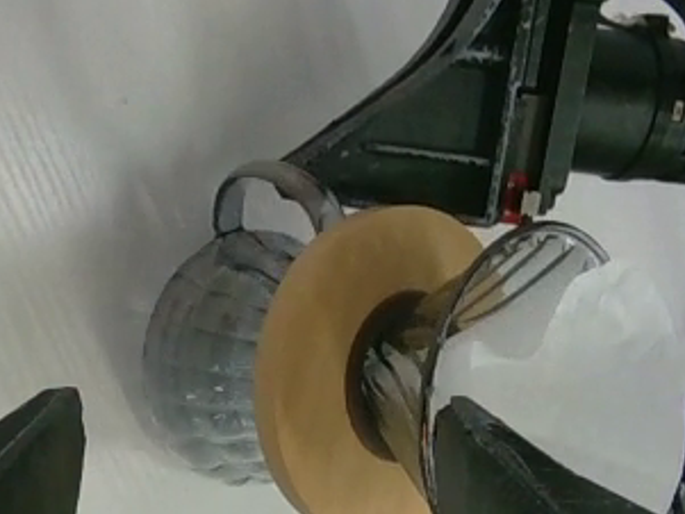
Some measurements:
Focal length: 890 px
1. Of pixel (x=392, y=158) and pixel (x=586, y=321), which one is farther from the camera?
Pixel (x=392, y=158)
2. How long would a straight line from pixel (x=89, y=369) to pixel (x=333, y=360) be in millimeters?
Roughly 114 millimetres
3. Tell me how far it is between pixel (x=586, y=321) and pixel (x=114, y=310). Answer in millimeters.
Roughly 189 millimetres
4. What is the Euclidean distance between pixel (x=392, y=158) and pixel (x=604, y=196) in millimeters?
Roughly 293 millimetres
